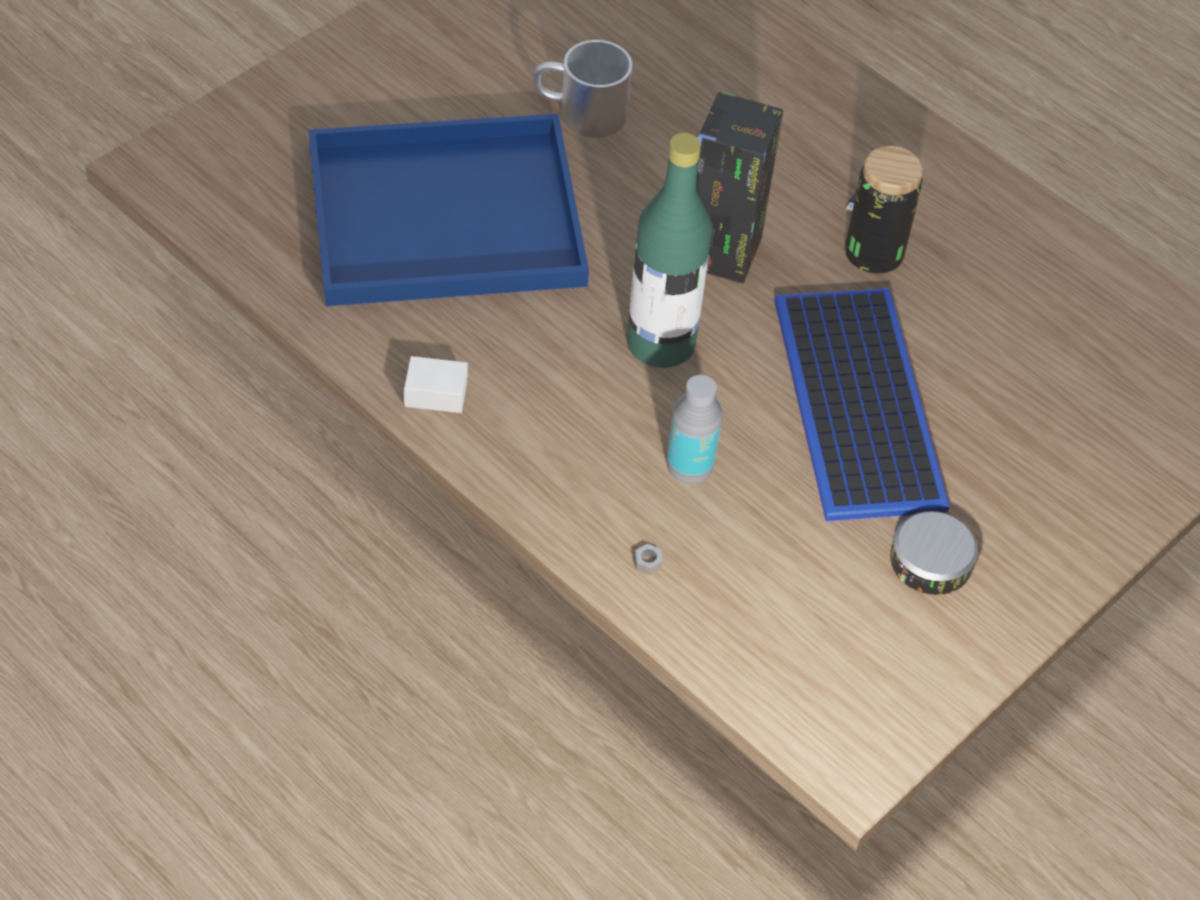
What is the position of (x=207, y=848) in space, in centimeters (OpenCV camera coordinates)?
(-48.3, 49.0, 271.0)

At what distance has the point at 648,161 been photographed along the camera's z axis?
2.573 metres

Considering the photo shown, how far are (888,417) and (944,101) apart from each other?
138.5 cm

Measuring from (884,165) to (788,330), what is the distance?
0.206 meters

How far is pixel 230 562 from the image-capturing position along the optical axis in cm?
296.7

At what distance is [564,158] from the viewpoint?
99.60 inches

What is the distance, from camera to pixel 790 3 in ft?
12.191

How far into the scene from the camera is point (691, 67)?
2.674 m

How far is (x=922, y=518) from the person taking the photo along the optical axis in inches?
88.13

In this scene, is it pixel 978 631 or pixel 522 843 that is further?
pixel 522 843

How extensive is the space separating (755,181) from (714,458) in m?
0.302

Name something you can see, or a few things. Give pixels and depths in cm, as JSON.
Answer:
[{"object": "box", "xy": [736, 179], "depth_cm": 234.4}]

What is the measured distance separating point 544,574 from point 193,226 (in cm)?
59.7

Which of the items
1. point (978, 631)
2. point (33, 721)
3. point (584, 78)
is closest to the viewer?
point (978, 631)

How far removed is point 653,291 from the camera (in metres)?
2.293

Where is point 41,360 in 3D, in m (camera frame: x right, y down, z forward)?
(-0.800, -0.128, 3.159)

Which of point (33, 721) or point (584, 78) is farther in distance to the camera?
point (33, 721)

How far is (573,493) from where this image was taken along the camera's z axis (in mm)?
2276
